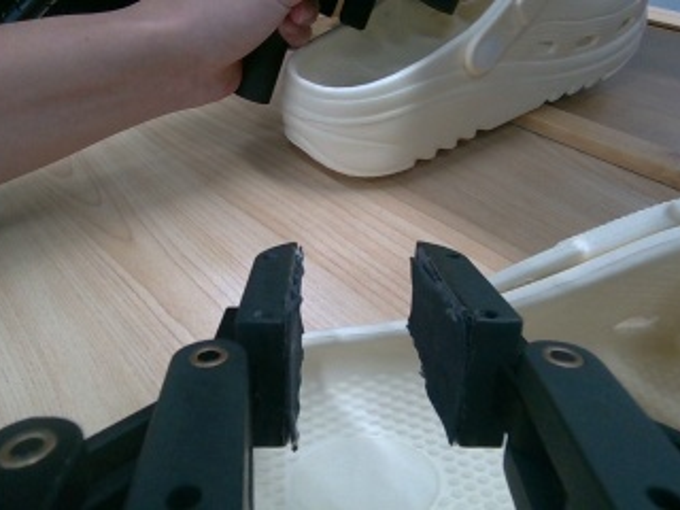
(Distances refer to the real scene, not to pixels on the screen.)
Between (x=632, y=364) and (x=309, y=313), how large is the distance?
131 mm

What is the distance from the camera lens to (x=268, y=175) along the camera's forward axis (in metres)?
0.271

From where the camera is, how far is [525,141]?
0.291 metres

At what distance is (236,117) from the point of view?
315 mm

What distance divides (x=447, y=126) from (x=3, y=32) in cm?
22.4

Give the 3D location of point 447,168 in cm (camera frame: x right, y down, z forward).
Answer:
(6.2, -5.0, 27.3)

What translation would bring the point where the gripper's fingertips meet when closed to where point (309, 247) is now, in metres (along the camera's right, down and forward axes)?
(-0.019, -0.010, 0.119)

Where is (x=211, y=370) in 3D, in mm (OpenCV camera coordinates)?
(-18, 17, 65)

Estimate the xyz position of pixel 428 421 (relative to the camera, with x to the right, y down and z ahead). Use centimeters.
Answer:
(3.2, 6.0, 16.9)

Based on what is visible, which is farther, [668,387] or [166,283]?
[166,283]

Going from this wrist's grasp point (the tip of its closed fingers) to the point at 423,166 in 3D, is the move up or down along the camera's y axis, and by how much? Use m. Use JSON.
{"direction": "up", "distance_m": 0.059}

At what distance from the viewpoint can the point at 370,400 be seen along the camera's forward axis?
0.553 feet

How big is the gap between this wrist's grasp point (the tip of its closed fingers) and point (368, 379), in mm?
67

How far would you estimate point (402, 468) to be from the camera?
16.0cm

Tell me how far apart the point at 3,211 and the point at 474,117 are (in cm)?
27.5

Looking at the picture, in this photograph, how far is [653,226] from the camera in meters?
0.112

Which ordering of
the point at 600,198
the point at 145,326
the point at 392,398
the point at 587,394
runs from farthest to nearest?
the point at 600,198 → the point at 145,326 → the point at 392,398 → the point at 587,394

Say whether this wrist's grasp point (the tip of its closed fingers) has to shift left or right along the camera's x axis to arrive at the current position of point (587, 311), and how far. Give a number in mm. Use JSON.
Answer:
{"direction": "right", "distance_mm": 57}

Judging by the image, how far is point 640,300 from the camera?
134mm

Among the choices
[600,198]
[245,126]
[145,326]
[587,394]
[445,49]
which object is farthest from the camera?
[245,126]

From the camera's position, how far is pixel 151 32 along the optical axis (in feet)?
0.711

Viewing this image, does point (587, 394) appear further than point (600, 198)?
No

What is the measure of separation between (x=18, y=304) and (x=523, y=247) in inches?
9.60

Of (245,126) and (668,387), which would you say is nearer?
(668,387)

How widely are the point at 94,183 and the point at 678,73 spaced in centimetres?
40.6

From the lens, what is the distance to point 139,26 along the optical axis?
21.6 centimetres

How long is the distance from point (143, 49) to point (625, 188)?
0.263m
